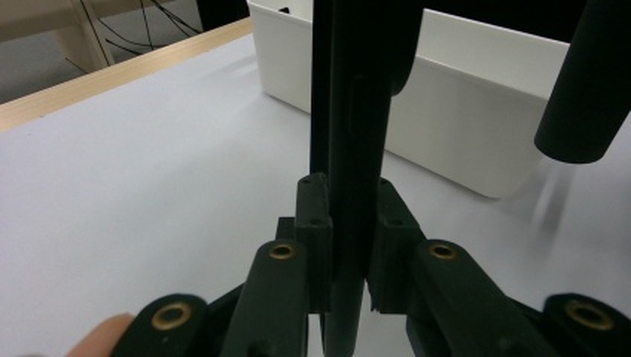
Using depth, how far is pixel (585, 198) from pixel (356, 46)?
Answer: Roughly 30.5 cm.
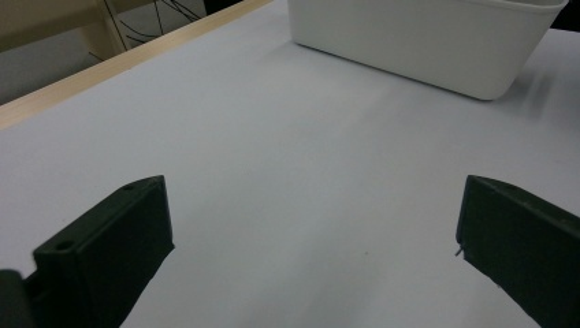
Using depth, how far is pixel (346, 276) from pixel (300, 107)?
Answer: Roughly 18.3 cm.
